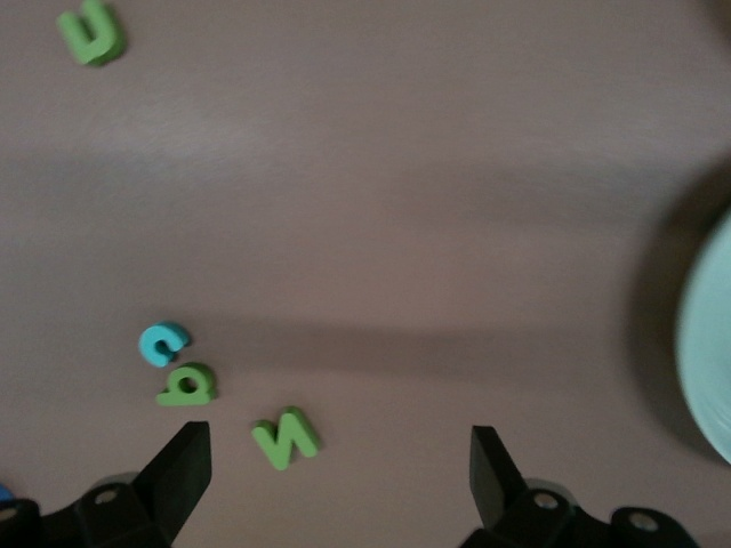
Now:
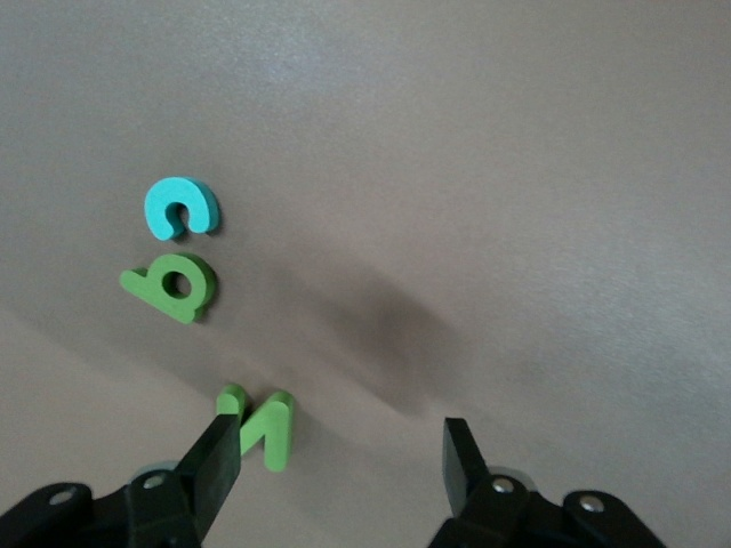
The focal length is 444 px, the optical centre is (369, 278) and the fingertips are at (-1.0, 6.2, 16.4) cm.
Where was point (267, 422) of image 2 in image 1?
[288, 430]
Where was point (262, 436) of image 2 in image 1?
[291, 440]
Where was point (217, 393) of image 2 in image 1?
[251, 431]
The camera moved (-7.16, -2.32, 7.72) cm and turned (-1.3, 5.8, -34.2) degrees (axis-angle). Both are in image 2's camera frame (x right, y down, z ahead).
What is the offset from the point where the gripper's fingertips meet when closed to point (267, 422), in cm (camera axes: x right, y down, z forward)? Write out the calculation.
Same point in image 1: (288, 430)
Lens distortion: small
Corrected for the turn = (288, 430) rotated by (1.3, -5.8, 34.2) degrees = (172, 337)
Shift in x = 172 - 267 = -95 px
Pixels from centre = 172 - 369 = -197 px
Depth = (focal length * move right - pixels from centre * move ahead) / shift = (444 * (-7.16) - (-197) * 7.72) / (-95) = (-3179.04 - (-1520.84)) / (-95) = -1658.2 / (-95) = 17.5 cm
Right of the camera = (x - centre x) * depth / focal length = (267 - 369) * 17.5 / 444 = -4.0 cm
Down from the camera = (y - centre y) * depth / focal length = (422 - 278) * 17.5 / 444 = 5.7 cm
From the fingertips = (right, down, depth) - fingertips = (-4.0, 5.7, 17.5) - (-1.0, 6.2, 16.4) = (-3.0, -0.5, 1.1) cm
Is that point where the fingertips would close? maybe
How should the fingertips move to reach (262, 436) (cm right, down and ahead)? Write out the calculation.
Same point in image 1: (291, 440)
Lens distortion: small
Corrected for the turn = (291, 440) rotated by (1.3, -5.8, 34.2) degrees = (169, 348)
Shift in x = 169 - 262 = -93 px
Pixels from centre = 169 - 369 = -200 px
Depth = (focal length * move right - pixels from centre * move ahead) / shift = (444 * (-7.16) - (-200) * 7.72) / (-93) = (-3179.04 - (-1544)) / (-93) = -1635.04 / (-93) = 17.6 cm
Right of the camera = (x - centre x) * depth / focal length = (262 - 369) * 17.6 / 444 = -4.2 cm
Down from the camera = (y - centre y) * depth / focal length = (436 - 278) * 17.6 / 444 = 6.3 cm
From the fingertips = (right, down, depth) - fingertips = (-4.2, 6.3, 17.6) - (-1.0, 6.2, 16.4) = (-3.2, 0.1, 1.2) cm
Is that point where the fingertips would close? maybe
